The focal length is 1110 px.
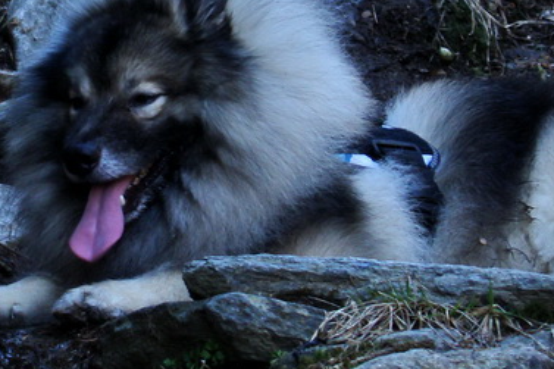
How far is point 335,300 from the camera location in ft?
11.0

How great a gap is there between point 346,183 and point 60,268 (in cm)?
109

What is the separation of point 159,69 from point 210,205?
20.0 inches

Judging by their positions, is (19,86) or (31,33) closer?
(19,86)

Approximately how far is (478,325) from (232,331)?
2.30 ft

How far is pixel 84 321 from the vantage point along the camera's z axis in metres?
3.66

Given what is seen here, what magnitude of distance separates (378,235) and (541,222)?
24.8 inches

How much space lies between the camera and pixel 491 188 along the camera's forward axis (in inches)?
165

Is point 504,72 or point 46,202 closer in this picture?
point 46,202

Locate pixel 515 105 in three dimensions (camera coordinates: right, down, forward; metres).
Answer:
(0.93, -0.31, 4.37)

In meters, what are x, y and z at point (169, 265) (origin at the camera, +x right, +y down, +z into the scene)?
(-0.37, 0.28, 3.87)

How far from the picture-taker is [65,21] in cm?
424

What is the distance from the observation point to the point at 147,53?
382cm

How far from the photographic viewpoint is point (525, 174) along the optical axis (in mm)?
4188

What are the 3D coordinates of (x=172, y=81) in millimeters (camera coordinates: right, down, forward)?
(-363, -358, 3824)

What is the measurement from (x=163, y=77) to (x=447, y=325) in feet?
4.30

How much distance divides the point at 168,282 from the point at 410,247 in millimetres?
895

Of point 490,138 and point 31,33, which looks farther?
point 31,33

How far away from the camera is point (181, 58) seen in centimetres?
386

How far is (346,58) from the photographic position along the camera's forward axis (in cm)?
431

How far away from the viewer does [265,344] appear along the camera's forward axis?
316cm
